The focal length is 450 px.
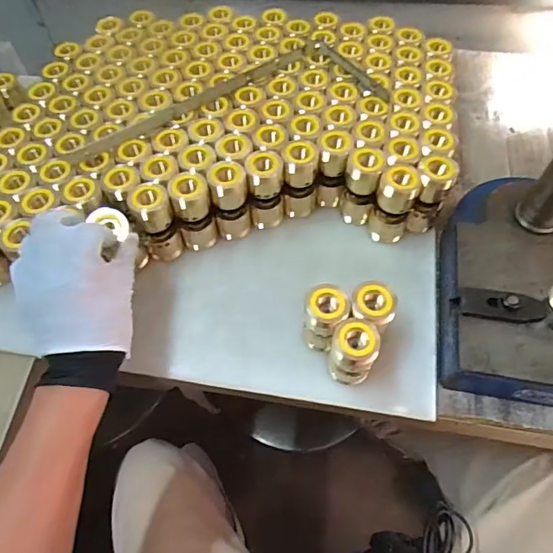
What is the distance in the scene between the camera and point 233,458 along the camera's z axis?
3.627ft

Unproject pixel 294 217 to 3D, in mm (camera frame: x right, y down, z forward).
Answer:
(22, -74, 563)

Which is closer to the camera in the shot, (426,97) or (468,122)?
(426,97)

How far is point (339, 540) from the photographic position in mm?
1053

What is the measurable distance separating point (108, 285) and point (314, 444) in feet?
2.923

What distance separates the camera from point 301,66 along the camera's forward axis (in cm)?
56.4

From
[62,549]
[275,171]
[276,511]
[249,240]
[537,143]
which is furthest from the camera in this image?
[276,511]

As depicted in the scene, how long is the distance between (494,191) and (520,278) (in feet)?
0.377

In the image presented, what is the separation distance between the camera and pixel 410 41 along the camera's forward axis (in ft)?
1.929

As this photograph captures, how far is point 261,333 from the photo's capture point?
0.491 m

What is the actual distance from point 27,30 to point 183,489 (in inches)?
32.88

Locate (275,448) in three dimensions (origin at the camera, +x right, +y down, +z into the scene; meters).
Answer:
(-0.003, 0.429, 1.130)

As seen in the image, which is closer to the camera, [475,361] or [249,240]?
[475,361]

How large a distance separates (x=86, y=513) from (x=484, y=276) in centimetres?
92.8

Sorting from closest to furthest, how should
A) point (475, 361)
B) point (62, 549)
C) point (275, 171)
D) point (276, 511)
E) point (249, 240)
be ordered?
1. point (62, 549)
2. point (475, 361)
3. point (275, 171)
4. point (249, 240)
5. point (276, 511)

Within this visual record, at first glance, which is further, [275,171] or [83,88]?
[83,88]

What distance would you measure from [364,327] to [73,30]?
80.9 centimetres

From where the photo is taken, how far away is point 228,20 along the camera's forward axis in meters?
0.618

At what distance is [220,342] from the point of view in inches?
18.81

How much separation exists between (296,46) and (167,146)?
226 millimetres

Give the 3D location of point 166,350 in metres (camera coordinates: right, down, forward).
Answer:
(-0.111, 0.074, 0.455)

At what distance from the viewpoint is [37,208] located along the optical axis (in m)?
0.463

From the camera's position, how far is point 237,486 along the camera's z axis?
1.078 metres
